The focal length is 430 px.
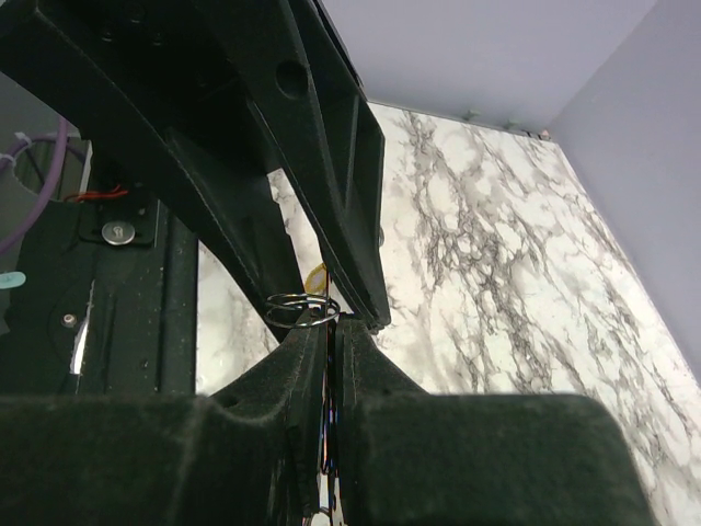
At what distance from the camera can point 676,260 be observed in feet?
2.254

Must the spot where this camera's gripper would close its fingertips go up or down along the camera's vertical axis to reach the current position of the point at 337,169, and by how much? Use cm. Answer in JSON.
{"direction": "up", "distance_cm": 5.2}

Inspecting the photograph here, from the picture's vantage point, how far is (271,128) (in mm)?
118

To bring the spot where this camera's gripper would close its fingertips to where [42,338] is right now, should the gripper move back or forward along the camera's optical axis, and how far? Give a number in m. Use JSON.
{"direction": "forward", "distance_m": 0.214}

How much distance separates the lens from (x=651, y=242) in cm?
72.7

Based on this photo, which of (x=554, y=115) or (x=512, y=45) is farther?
(x=554, y=115)

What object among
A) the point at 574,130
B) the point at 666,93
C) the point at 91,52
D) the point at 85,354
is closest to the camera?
the point at 91,52

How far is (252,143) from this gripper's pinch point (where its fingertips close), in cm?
7.4

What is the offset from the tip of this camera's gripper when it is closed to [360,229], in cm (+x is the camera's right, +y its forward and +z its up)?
(0.8, 0.2, 3.2)

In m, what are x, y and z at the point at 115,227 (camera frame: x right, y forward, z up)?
(-0.246, 0.439, 0.040)

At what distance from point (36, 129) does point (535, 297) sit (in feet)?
2.155

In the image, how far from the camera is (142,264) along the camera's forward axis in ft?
1.427

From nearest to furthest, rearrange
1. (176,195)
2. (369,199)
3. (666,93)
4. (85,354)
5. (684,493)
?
(176,195) < (369,199) < (85,354) < (684,493) < (666,93)

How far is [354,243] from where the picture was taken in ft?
0.452

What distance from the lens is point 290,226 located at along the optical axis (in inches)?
20.72

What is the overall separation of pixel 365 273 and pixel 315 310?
0.020 metres

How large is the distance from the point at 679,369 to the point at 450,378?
410mm

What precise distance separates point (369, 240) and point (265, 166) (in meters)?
0.054

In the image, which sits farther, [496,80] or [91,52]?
[496,80]

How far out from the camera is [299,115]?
116mm

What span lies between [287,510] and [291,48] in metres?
0.102

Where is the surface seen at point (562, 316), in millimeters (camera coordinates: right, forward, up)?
(298, 610, -71)

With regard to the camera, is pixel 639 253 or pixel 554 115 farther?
pixel 554 115

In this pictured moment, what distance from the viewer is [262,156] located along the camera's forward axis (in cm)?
16.8

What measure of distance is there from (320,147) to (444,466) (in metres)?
0.103

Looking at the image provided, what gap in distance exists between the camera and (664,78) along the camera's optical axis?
28.11 inches

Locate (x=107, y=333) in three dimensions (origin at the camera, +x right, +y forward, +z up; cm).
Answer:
(-22.4, 38.7, -6.1)
